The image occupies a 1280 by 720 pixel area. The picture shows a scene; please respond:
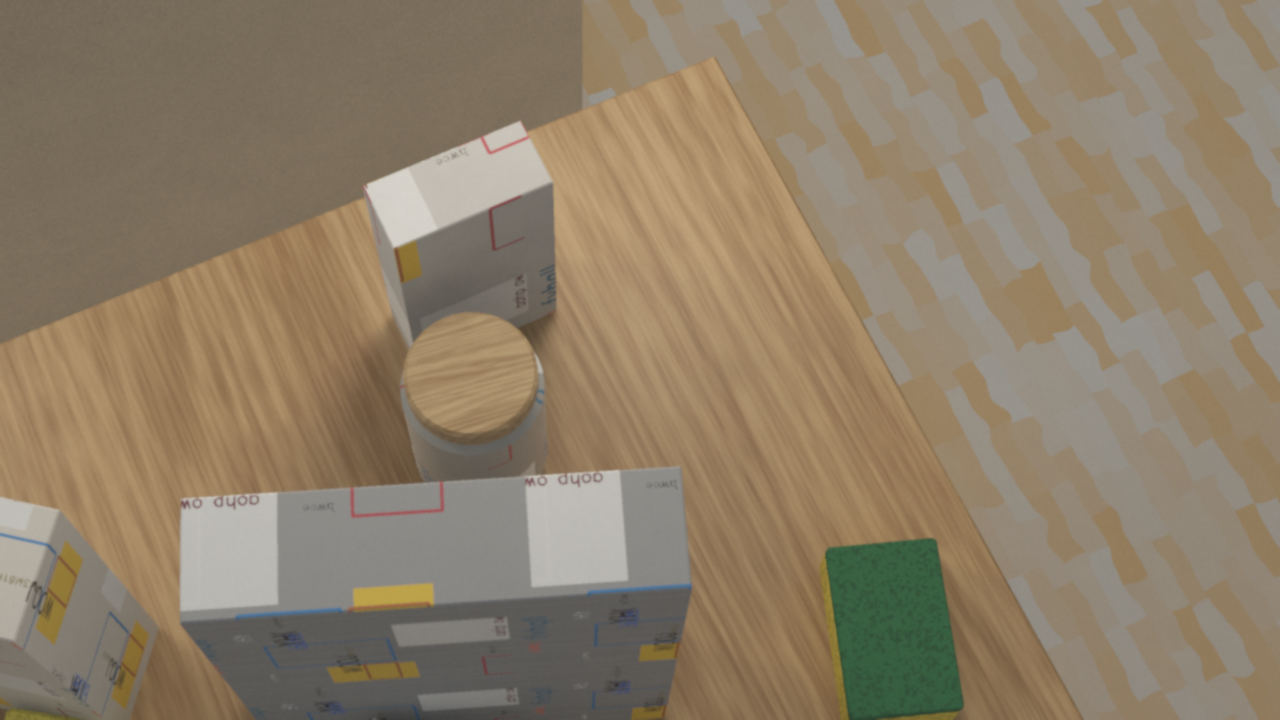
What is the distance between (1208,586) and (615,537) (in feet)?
3.46

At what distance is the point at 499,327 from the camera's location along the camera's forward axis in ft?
3.20

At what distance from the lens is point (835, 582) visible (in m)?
1.02

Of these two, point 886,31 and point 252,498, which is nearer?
point 252,498

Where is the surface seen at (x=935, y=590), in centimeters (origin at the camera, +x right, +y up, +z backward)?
(15.7, -12.2, -102.5)

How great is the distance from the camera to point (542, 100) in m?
1.60

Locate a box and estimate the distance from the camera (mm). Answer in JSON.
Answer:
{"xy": [444, 597], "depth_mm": 774}

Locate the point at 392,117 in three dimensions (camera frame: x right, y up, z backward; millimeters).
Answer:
(-194, 190, -1514)

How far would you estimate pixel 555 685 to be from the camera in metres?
0.93

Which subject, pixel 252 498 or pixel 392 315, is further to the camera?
pixel 392 315

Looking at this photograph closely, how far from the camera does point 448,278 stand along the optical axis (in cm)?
100.4

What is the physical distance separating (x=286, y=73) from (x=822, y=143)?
63.0 centimetres

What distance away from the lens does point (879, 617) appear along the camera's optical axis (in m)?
1.02

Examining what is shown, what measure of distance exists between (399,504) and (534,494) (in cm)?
5.5

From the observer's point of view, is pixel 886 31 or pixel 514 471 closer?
pixel 514 471

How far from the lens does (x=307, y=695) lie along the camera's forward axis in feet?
2.98

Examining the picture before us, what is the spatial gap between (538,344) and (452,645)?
0.30 m

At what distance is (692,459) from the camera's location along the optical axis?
108.2cm

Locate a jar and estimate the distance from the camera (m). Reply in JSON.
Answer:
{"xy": [474, 401], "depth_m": 0.960}
